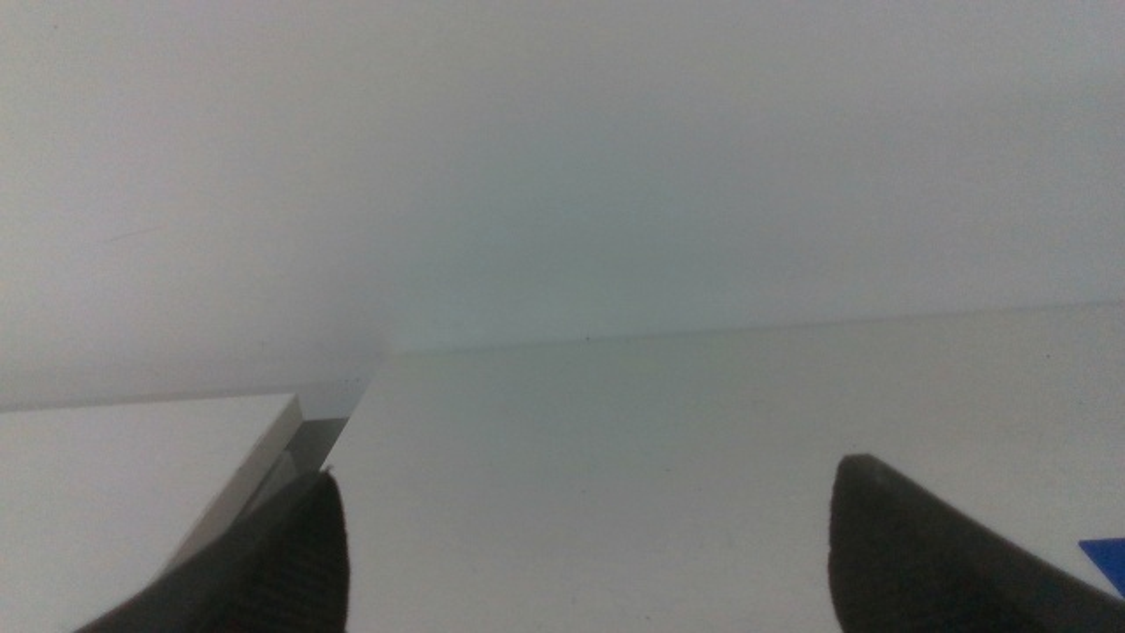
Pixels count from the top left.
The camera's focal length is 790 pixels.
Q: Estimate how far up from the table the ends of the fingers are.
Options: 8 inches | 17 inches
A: 8 inches
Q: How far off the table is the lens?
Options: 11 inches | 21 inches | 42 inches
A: 11 inches
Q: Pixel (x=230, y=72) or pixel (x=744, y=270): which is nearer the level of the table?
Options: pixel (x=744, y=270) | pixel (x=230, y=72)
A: pixel (x=744, y=270)
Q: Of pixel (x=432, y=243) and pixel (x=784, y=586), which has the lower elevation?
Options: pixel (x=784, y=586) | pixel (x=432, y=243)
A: pixel (x=784, y=586)
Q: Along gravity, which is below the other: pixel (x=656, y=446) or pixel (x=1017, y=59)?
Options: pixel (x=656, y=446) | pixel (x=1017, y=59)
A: pixel (x=656, y=446)
